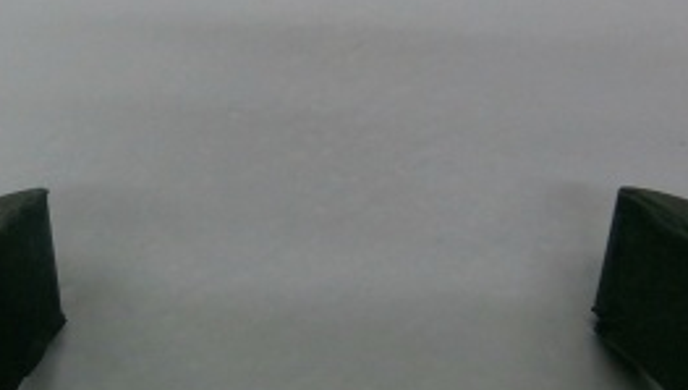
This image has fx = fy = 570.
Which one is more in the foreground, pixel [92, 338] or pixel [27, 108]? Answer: pixel [92, 338]
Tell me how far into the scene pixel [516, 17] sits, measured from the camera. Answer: 5.4 inches
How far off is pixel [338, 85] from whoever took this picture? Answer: 5.0 inches
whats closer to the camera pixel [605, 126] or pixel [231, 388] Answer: pixel [231, 388]
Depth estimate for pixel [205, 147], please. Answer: 4.6 inches
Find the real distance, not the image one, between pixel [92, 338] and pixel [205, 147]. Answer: 1.8 inches
